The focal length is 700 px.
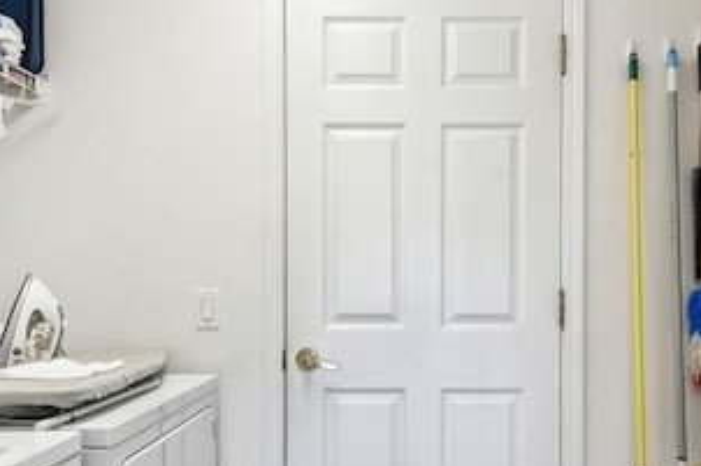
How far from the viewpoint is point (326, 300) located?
2166 mm

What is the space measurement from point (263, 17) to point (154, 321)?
38.6 inches

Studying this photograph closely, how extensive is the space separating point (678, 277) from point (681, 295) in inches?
2.2

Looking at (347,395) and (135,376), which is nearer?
(135,376)

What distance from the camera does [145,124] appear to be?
223 centimetres

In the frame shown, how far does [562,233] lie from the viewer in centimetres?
210

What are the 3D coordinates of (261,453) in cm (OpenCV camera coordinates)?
(-27, 67, 212)

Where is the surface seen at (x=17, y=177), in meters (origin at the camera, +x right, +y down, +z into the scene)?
(-1.00, -0.16, 2.25)

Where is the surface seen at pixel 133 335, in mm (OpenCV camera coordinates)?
(-655, 318, 2188)

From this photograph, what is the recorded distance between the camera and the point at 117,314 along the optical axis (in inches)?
86.5

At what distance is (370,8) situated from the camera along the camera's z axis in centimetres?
219

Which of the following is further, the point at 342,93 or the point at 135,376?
the point at 342,93

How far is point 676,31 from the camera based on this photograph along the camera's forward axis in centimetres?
210

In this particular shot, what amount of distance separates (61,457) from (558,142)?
158 cm

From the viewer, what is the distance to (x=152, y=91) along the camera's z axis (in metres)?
2.24

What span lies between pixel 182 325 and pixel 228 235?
0.31m

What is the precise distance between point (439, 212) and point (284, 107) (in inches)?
22.4

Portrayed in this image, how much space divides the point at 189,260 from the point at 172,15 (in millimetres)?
747

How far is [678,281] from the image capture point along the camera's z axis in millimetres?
2037

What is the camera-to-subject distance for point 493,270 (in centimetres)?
212

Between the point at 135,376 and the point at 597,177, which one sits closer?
the point at 135,376
